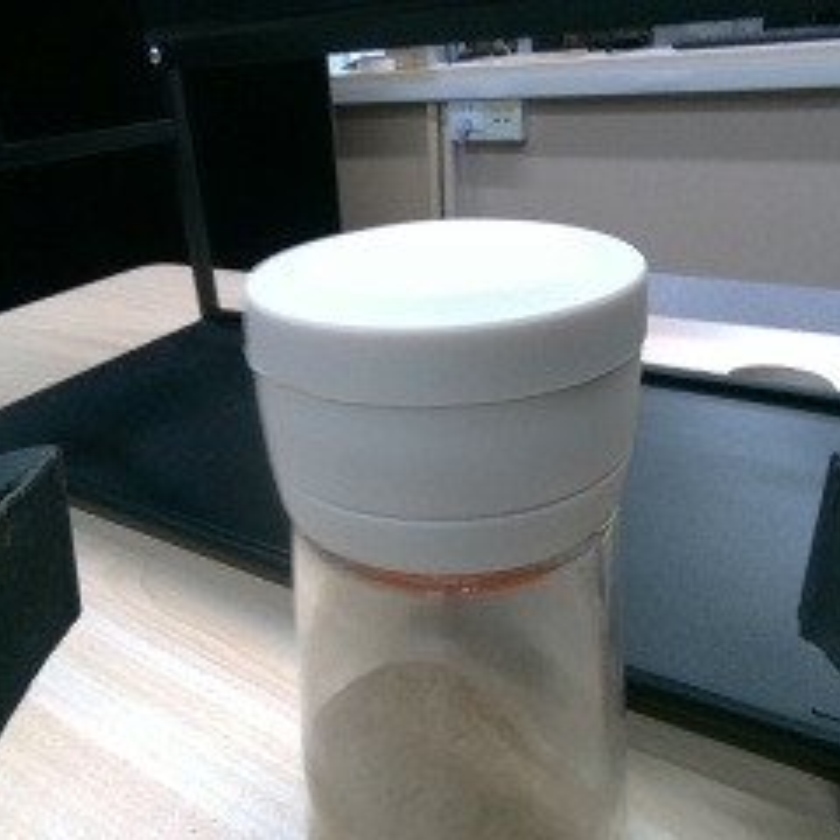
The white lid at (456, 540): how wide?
4.8 centimeters
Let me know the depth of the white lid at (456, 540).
9.5 centimeters
